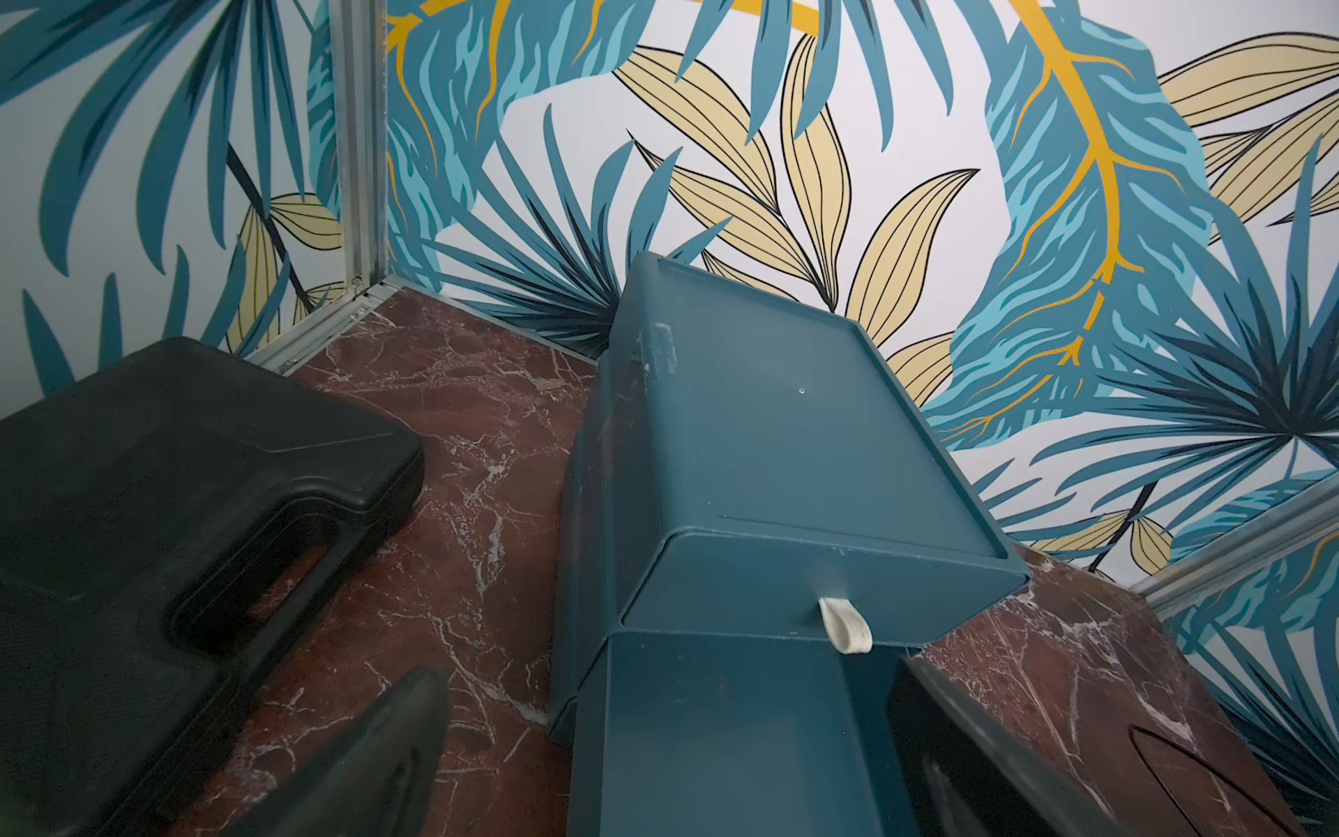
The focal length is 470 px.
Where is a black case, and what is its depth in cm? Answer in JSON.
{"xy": [188, 469], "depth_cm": 26.8}
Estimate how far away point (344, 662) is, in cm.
28.8
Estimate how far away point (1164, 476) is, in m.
0.620
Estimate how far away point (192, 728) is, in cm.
20.7
